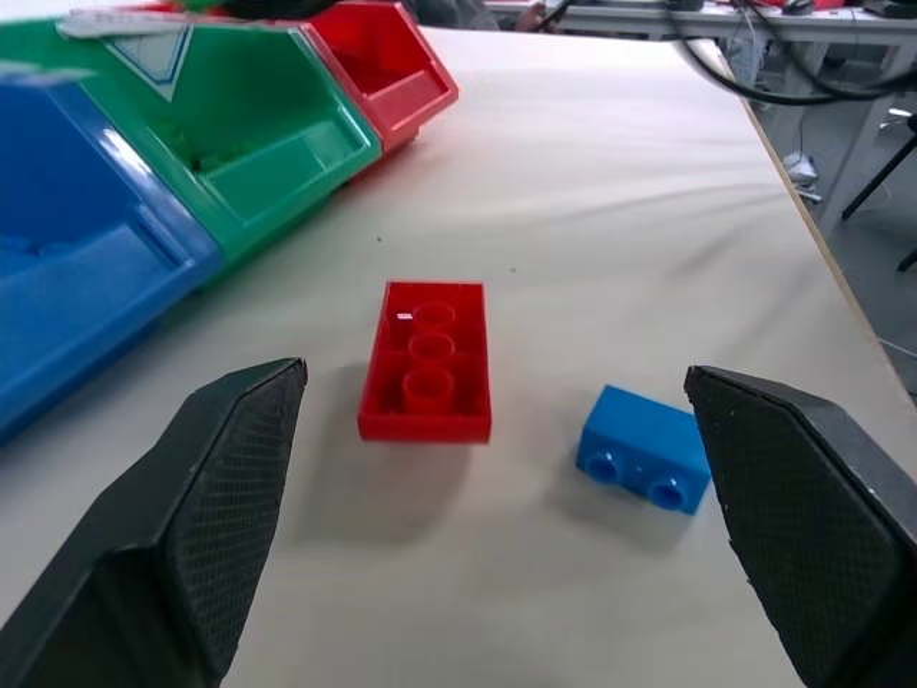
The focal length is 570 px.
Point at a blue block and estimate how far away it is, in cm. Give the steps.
Location: (641, 445)
Edge pixels: (632, 491), (666, 405)
Apparent size = √((666 − 632)² + (491 − 405)²) = 92 px
Actual size ≈ 2.4 cm
Depth = focal length × actual size ÷ apparent size = 570 × 2.4 ÷ 92 = 14.9 cm
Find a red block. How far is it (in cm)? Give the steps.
Location: (427, 387)
Edge pixels: (371, 362), (486, 362)
Apparent size = 486 − 371 = 115 px
Actual size ≈ 3.0 cm
Depth = focal length × actual size ÷ apparent size = 570 × 3.0 ÷ 115 = 14.9 cm
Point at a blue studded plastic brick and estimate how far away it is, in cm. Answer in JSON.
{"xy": [103, 250], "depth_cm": 15.6}
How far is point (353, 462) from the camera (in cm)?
15.1
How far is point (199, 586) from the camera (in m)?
0.063
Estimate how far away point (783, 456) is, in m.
0.075
